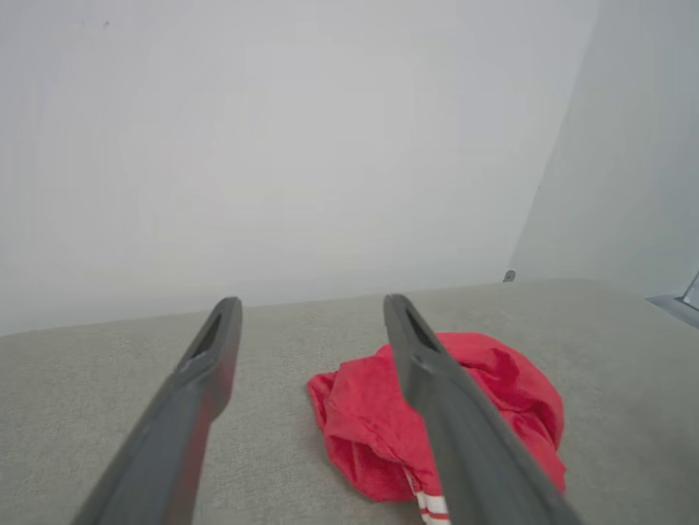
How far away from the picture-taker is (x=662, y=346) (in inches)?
20.38

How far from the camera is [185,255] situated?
0.550m

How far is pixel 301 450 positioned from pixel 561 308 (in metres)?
0.470

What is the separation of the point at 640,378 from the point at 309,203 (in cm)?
49.5

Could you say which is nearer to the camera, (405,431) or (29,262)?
(405,431)

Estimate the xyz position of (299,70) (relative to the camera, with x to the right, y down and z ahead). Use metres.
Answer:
(-0.071, -0.275, 0.502)

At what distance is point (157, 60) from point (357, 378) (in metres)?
0.451

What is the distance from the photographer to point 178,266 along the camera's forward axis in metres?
0.554

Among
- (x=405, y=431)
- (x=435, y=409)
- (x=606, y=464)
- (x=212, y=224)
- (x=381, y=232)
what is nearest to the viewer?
(x=435, y=409)

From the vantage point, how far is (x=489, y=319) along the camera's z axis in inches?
20.41

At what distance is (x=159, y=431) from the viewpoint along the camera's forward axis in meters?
0.063

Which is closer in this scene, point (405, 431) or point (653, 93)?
point (405, 431)

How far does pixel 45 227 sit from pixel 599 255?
123.5 cm

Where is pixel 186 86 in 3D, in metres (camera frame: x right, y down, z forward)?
(-0.217, -0.234, 0.452)

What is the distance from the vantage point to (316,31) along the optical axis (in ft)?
1.603

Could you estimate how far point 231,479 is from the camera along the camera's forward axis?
270mm

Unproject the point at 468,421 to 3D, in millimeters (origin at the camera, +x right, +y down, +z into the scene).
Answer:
(22, 29, 68)

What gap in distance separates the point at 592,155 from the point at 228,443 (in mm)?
916

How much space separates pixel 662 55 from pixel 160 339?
3.601 feet

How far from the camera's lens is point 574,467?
324mm

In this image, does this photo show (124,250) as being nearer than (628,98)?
Yes

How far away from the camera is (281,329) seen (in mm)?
444

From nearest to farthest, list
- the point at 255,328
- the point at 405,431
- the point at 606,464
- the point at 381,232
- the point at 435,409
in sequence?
1. the point at 435,409
2. the point at 405,431
3. the point at 606,464
4. the point at 255,328
5. the point at 381,232
